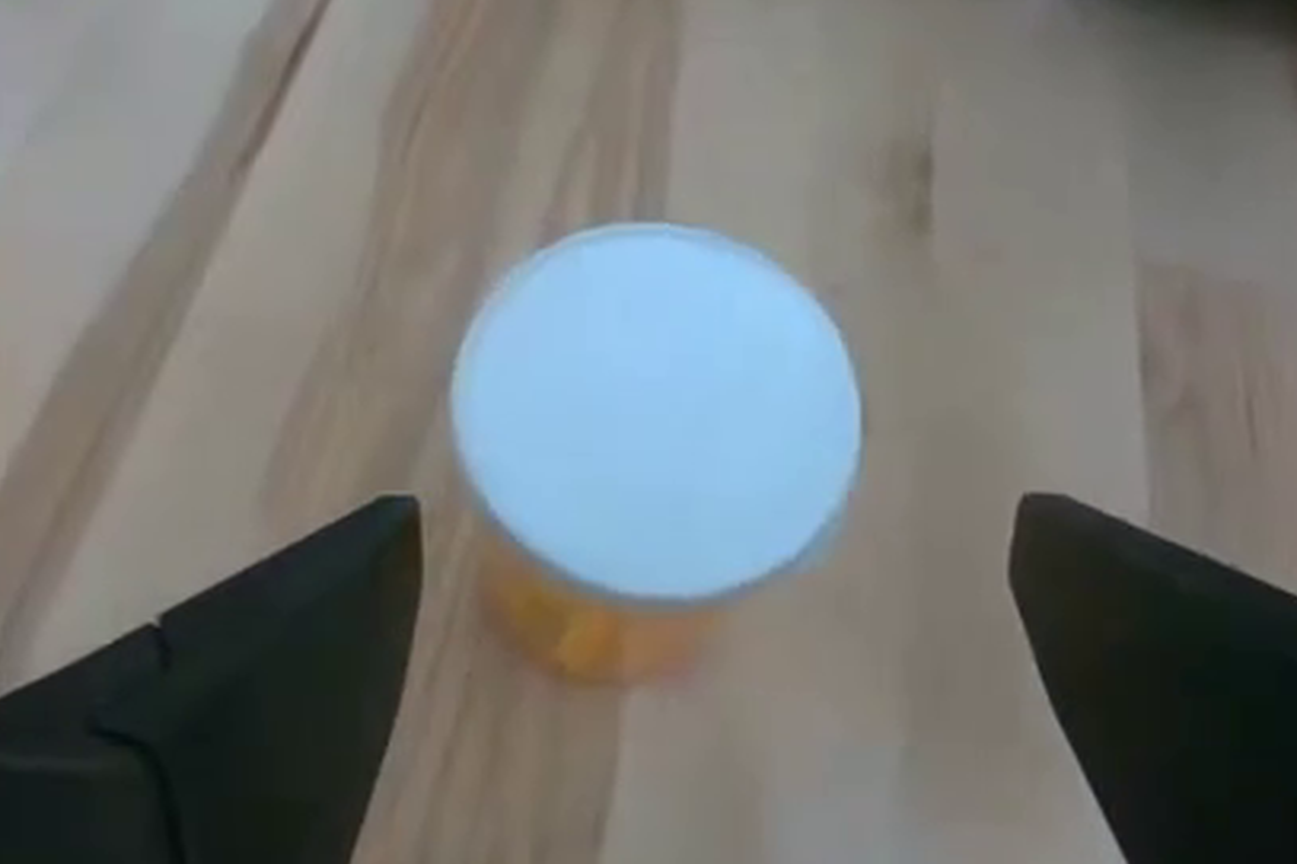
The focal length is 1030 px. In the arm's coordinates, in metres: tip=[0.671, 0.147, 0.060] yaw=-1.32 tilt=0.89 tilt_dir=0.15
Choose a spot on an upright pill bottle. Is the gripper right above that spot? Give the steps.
Upright pill bottle: at (658, 441)
Going straight down, the gripper lands at: (722, 529)
Gap right in the picture ≈ -0.007 m
Gap up in the picture ≈ 0.009 m
Picture right, in the arm's axes = (cos(yaw), sin(yaw)) = (cos(-1.32), sin(-1.32)) = (0.248, -0.969)
Picture up, in the arm's axes = (-sin(yaw), cos(yaw)) = (0.969, 0.248)
Move = gap right * picture right + gap up * picture up = -0.007 * (0.248, -0.969) + 0.009 * (0.969, 0.248) = (0.007, 0.009) m
Target = tip + move = (0.671, 0.147) + (0.007, 0.009) = (0.678, 0.156) m
Length of the move = sqrt(0.007^2 + 0.009^2) = 0.011 m
Lined up (within 0.02 m)? 0.011 < 0.02, so yes
